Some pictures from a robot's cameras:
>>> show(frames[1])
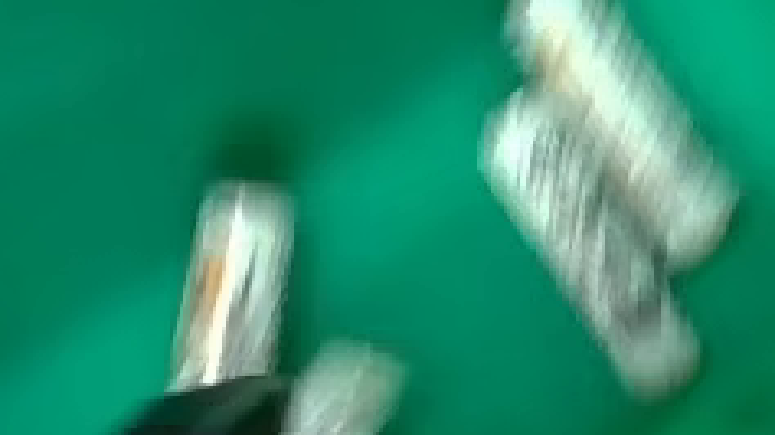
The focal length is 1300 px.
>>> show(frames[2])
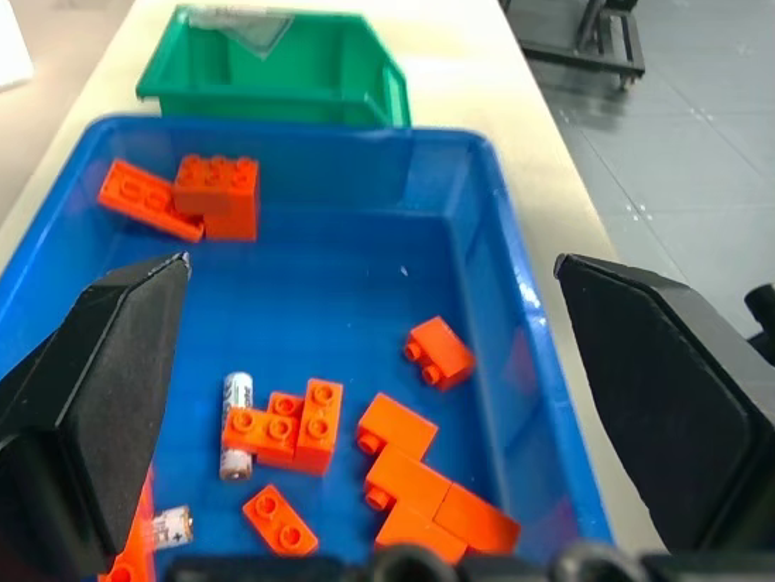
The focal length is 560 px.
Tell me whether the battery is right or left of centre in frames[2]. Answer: left
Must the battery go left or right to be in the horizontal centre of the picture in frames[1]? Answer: left
